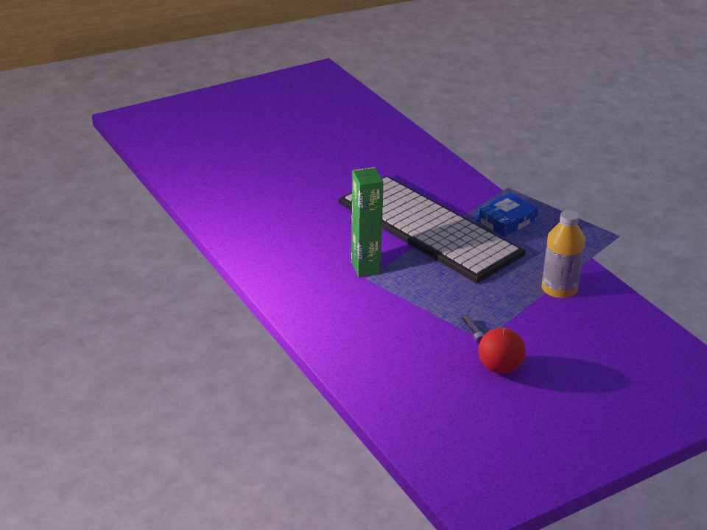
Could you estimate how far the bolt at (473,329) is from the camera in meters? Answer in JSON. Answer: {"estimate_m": 1.94}
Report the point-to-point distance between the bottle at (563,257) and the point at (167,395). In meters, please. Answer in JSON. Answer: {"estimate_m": 1.39}
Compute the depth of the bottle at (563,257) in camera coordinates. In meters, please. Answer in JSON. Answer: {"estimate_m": 1.99}
